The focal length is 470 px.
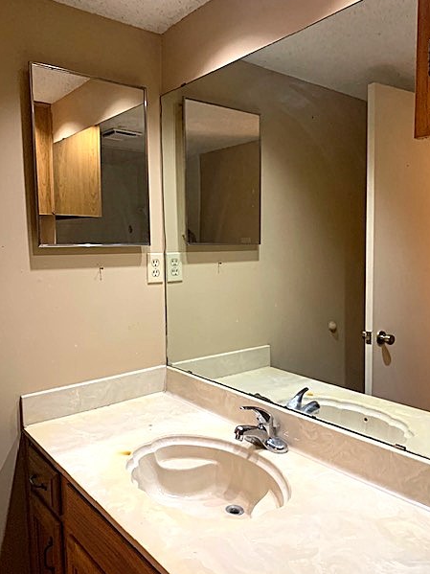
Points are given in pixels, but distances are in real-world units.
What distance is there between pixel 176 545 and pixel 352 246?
95cm

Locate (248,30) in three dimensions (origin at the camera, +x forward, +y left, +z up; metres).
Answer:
(1.54, -0.11, 0.83)

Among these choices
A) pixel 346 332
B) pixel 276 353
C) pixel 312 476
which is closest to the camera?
pixel 312 476

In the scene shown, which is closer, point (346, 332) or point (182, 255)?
point (346, 332)

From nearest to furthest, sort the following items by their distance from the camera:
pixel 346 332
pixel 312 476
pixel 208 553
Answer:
pixel 208 553 < pixel 312 476 < pixel 346 332

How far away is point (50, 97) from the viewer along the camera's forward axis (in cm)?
160

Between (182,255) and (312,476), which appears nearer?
(312,476)

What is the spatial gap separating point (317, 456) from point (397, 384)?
0.30m

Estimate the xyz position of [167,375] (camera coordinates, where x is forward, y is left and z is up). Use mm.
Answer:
(1966, 200, -367)

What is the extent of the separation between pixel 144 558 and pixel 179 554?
0.10m

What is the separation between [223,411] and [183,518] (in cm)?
63

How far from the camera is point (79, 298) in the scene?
1729 millimetres

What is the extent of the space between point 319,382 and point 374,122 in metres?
0.80

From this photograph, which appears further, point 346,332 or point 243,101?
point 243,101

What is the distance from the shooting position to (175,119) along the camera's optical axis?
74.6 inches

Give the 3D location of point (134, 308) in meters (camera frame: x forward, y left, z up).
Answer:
(1.88, 0.32, -0.08)

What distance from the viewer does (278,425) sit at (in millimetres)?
1456

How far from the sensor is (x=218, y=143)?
1.83m

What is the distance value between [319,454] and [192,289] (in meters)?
0.87

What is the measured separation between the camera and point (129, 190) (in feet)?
5.98

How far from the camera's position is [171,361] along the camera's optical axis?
1.97 m

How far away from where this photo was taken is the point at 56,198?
5.36 ft

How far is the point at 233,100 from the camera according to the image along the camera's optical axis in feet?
5.80
